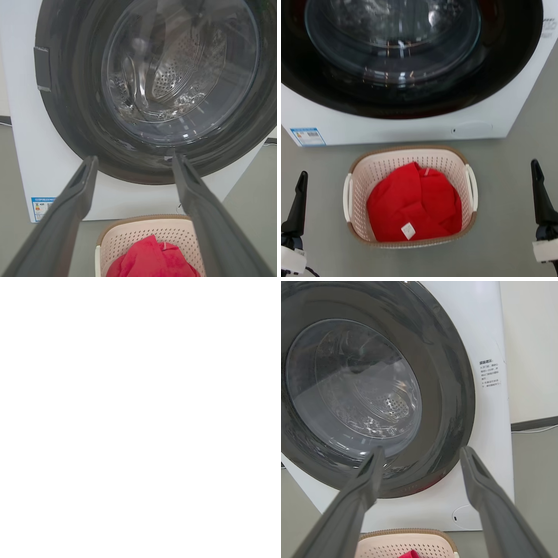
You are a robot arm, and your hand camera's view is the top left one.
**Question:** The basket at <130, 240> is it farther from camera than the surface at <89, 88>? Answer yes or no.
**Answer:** Yes.

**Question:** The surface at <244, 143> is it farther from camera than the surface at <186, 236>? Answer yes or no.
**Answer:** No.

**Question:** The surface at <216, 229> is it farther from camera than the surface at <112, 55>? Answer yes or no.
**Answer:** No.

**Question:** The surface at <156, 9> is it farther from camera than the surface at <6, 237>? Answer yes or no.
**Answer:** No.

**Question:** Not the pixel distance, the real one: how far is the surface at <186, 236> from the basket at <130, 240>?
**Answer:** ~5.9 inches.

